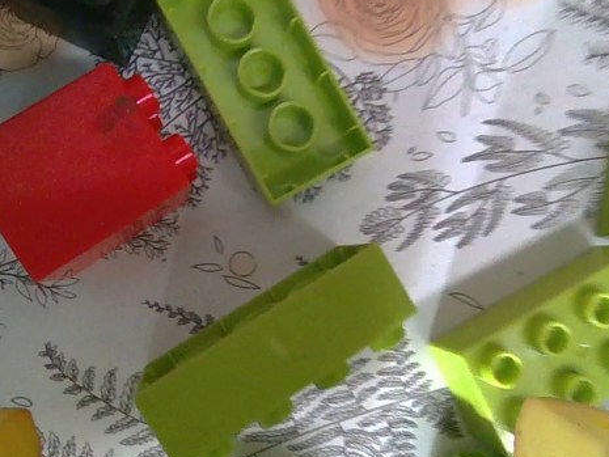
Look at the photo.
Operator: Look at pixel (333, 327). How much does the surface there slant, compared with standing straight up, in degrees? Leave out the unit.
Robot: 88
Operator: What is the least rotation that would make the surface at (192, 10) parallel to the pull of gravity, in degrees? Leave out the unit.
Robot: 79
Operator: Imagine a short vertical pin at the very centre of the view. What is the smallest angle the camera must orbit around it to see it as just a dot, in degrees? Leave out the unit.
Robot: 13
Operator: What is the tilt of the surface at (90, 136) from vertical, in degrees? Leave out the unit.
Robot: 89
